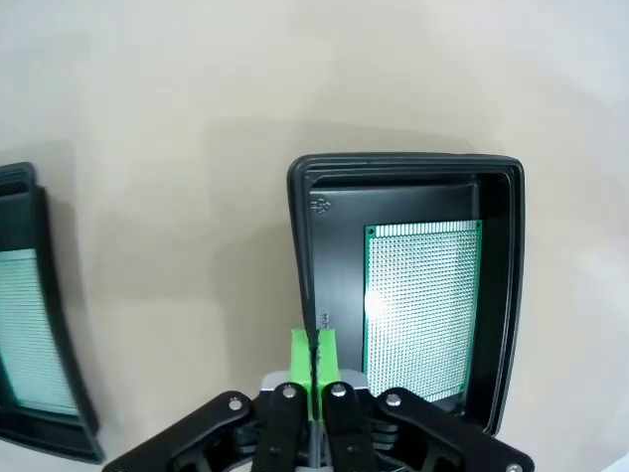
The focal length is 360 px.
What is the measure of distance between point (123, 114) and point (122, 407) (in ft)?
0.602

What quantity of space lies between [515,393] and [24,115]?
0.400m

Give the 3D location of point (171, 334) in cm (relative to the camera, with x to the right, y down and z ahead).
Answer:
(-8.3, 5.7, 19.3)

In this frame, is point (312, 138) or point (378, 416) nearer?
point (378, 416)

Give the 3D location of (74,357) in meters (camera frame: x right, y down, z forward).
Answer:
(-0.152, 0.076, 0.182)

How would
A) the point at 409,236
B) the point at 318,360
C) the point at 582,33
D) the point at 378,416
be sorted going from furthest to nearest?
the point at 582,33 → the point at 409,236 → the point at 318,360 → the point at 378,416

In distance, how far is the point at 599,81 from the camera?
209mm

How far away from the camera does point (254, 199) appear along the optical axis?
0.190 metres

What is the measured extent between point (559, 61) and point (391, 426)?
273mm

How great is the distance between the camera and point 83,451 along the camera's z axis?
6.76 inches

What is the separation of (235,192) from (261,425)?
0.125 m

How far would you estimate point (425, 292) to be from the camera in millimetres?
182

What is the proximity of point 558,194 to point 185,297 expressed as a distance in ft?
0.841

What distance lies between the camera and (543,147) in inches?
8.18

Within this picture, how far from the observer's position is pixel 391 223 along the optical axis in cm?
17.2

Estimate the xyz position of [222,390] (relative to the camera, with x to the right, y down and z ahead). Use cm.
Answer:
(-5.6, 9.4, 20.0)

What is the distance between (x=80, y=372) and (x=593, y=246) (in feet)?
1.263

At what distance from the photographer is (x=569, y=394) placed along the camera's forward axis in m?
0.240

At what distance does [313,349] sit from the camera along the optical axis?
136 millimetres

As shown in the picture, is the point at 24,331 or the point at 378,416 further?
the point at 24,331

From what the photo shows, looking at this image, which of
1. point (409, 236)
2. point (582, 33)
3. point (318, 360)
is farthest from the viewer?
point (582, 33)

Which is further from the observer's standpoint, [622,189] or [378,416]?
[622,189]

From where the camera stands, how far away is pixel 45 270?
15.9cm
